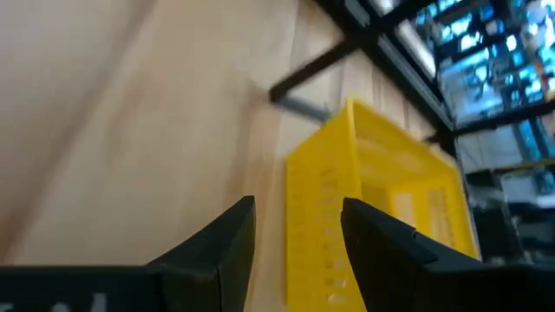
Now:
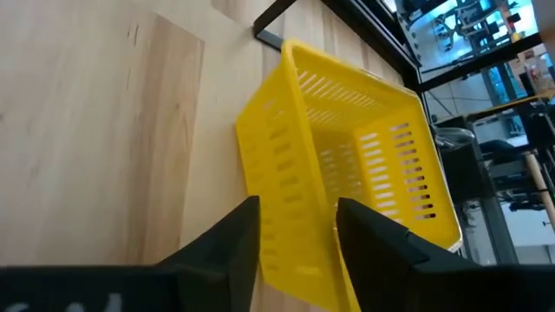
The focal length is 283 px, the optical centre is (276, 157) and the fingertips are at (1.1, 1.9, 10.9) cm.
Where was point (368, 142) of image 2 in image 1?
[404, 200]
